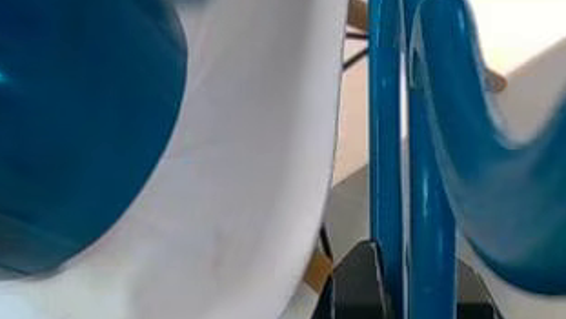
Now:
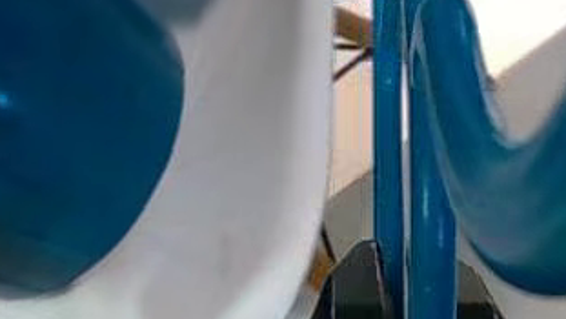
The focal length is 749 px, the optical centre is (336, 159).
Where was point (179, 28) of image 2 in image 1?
[185, 8]
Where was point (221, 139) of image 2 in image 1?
[222, 127]
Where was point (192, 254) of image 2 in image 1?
[186, 245]
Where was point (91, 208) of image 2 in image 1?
[84, 192]
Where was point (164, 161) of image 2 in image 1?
[162, 146]
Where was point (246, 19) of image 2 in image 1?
[255, 3]
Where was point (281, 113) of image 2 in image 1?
[286, 105]
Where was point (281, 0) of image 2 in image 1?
out of view
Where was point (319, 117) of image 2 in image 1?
[326, 111]
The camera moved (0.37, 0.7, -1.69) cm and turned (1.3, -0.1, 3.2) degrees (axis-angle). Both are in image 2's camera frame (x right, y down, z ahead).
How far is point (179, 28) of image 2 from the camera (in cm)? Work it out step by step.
Match in image 1: (185, 8)
Lens distortion: small
With the camera's turn undone = (185, 8) rotated by (-1.3, 0.1, -3.2) degrees = (179, 34)
Parallax in y = 34 - 28 = 6 px, too small to triangulate
Depth ≈ 52.1 cm
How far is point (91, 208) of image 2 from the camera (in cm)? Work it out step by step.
Match in image 1: (84, 192)
Lens distortion: small
With the camera's turn undone = (84, 192) rotated by (-1.3, 0.1, -3.2) degrees = (88, 223)
Parallax in y = 223 - 208 = 15 px
Pixels from centre = 223 - 159 = 64 px
Depth = (focal length · move down - pixels from centre · move ahead) / parallax = (749 · 0.7 - 64 · (-1.69)) / 15 = (524.3 - (-108.16)) / 15 = 632.46 / 15 = 42.2 cm
